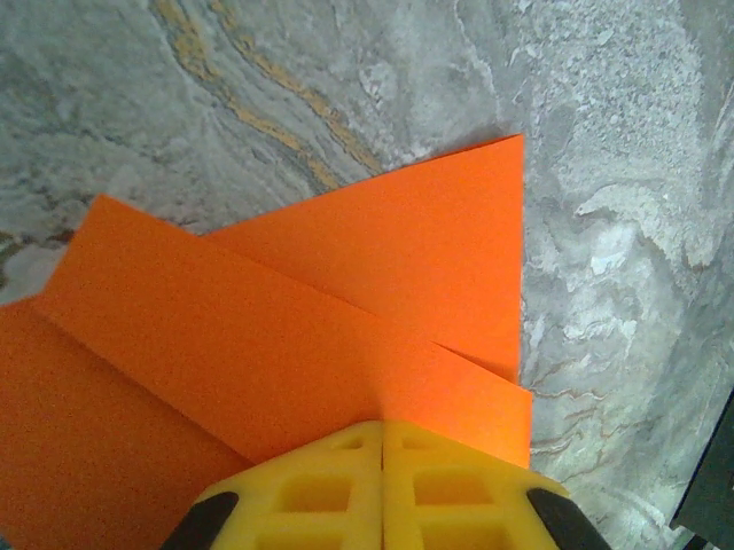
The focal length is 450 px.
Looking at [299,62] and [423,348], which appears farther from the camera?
[423,348]

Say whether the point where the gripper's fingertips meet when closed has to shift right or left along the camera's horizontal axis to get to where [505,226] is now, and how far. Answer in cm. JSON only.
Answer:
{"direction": "right", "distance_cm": 2.6}

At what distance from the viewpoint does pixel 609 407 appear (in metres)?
0.170

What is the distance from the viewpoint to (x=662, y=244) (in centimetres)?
15.3

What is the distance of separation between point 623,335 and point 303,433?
0.128 meters

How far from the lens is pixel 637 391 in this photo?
0.184 m

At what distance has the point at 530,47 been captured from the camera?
0.086 metres

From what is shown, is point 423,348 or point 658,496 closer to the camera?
point 423,348

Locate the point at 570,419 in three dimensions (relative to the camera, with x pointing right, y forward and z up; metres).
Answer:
(0.067, 0.152, -0.049)

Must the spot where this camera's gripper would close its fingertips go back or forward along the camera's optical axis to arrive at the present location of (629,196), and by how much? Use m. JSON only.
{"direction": "forward", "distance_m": 0.035}

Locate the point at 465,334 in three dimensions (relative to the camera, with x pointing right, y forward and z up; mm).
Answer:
(19, 93, -12)

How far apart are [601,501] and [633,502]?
5.1 centimetres

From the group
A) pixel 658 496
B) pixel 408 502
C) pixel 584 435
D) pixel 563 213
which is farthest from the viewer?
pixel 658 496

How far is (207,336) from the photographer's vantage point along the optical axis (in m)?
0.062

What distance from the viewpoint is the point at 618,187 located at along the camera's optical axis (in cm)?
12.3

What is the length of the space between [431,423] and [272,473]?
3.7 cm

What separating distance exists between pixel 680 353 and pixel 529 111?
6.76 inches

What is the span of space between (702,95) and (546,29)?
0.084 meters

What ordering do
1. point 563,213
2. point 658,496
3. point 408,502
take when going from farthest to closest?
point 658,496 > point 563,213 > point 408,502

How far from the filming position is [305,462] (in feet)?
0.236

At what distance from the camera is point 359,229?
0.073 meters

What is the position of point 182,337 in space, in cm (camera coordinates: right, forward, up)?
(-2.6, 6.0, -0.8)

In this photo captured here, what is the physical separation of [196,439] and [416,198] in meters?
0.052

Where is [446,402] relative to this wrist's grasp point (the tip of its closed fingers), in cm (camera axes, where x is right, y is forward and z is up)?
(1.4, 0.2, 0.8)

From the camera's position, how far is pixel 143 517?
0.066 metres

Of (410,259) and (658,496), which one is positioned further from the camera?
(658,496)

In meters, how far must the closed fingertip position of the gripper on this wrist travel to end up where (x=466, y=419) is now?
0.021
